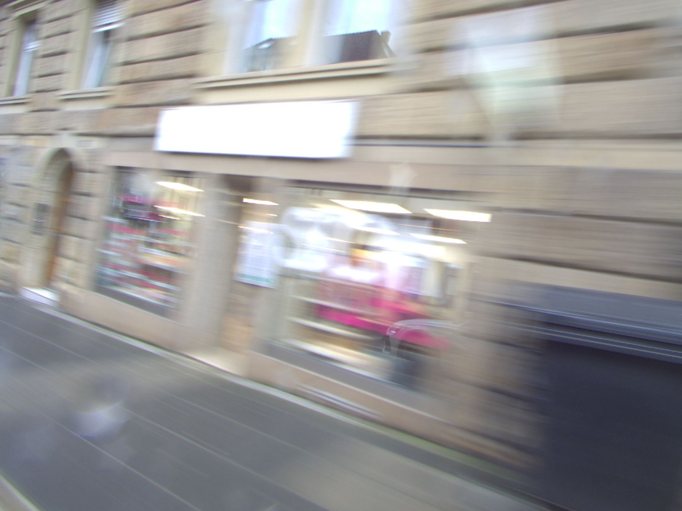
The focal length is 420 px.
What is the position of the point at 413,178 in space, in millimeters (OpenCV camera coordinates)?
(686, -696, 3973)

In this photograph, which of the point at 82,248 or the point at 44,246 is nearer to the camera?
the point at 82,248

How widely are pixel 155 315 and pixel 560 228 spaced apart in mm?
5102

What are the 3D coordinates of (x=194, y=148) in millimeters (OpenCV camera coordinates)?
(-1949, -1365, 5688)

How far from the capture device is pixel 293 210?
16.5 feet

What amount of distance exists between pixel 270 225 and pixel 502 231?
2.58m

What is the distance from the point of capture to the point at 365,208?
238 inches

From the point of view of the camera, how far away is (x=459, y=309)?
3626 millimetres

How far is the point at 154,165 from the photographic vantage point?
20.2 ft

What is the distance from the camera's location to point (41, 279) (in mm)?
8390

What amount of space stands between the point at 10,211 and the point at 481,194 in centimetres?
924

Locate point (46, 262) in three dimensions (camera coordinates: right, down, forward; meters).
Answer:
(-5.79, 0.13, 8.44)

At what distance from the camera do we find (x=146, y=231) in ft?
22.4

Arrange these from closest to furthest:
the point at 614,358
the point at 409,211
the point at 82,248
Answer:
the point at 614,358, the point at 409,211, the point at 82,248

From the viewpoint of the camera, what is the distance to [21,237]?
8246mm

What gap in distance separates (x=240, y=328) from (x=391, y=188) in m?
4.92

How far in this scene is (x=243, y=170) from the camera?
5223 mm

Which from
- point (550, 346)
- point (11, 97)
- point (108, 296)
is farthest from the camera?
point (11, 97)

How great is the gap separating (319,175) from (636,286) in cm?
305

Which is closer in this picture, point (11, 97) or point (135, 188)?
point (135, 188)

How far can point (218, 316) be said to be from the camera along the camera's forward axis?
5832 mm

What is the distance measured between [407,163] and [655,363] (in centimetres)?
262

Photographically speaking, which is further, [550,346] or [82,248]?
[82,248]
